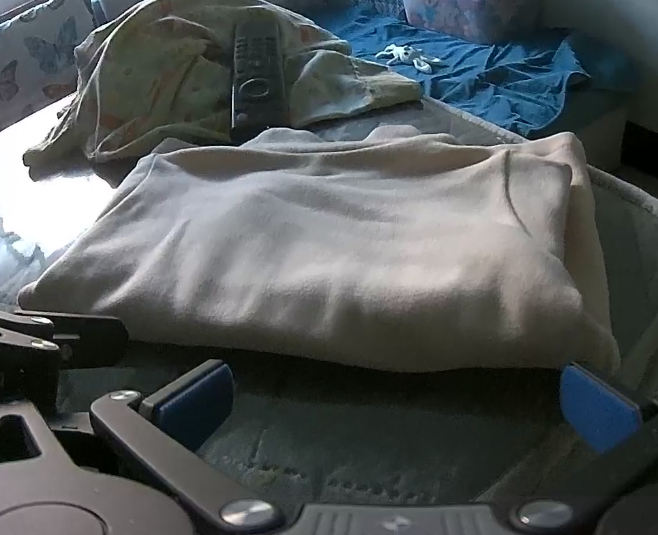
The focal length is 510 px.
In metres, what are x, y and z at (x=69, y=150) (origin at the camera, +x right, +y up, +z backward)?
(-0.250, 0.106, -0.429)

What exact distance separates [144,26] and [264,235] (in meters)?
0.308

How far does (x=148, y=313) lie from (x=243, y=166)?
11.9cm

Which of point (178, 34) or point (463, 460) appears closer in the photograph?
point (463, 460)

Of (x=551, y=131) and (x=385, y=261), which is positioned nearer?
(x=385, y=261)

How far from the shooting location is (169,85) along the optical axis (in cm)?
38.0

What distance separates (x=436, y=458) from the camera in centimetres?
16.0

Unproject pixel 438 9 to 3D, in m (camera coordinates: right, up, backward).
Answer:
(0.316, 0.784, -1.371)

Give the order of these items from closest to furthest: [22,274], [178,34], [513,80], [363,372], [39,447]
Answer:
[39,447] → [363,372] → [22,274] → [178,34] → [513,80]

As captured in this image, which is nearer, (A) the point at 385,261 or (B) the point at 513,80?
(A) the point at 385,261

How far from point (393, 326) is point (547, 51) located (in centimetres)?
129.4

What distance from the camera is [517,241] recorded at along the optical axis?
177mm

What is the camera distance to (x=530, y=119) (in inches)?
37.55

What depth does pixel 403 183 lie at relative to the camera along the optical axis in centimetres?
25.2

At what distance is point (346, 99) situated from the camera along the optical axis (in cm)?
37.5

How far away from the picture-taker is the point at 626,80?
1108mm

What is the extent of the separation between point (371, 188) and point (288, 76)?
0.627 ft

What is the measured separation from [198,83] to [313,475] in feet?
1.096

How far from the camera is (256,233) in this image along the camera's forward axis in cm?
23.0

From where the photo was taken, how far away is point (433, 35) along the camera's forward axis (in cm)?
140.1

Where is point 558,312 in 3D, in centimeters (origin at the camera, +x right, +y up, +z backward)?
(7.3, -1.5, -15.0)

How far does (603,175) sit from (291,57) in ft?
0.918

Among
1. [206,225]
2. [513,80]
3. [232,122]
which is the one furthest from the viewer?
[513,80]
